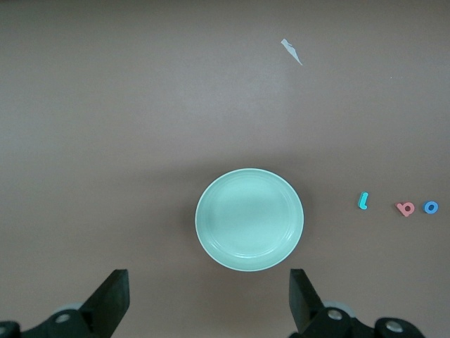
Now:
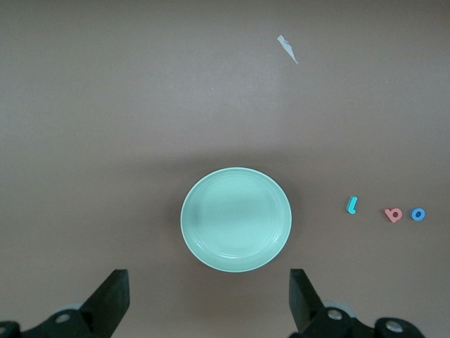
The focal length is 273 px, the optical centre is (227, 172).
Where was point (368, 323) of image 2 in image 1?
on the gripper
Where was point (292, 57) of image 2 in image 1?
[297, 59]
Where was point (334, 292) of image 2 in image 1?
[350, 288]
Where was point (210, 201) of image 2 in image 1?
[223, 203]
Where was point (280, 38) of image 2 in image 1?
[283, 41]
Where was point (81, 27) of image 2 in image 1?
[94, 42]
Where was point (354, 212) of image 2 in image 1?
[365, 207]
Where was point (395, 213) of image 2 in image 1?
[407, 207]
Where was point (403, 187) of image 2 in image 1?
[413, 181]
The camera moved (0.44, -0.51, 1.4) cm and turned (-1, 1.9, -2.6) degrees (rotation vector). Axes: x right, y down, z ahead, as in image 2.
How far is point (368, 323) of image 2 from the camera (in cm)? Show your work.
Match in image 1: it moves with the camera, so can't triangulate
Depth by eye ~ 55.8 cm
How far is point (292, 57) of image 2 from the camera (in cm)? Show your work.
Match in image 1: (297, 59)
Lens distortion: small
Without the rotation = (297, 59) rotated by (1, -1.9, 2.6) degrees = (293, 57)
Parallax in x = 293 - 292 = 1 px, too small to triangulate
Depth by eye ~ 45.9 cm
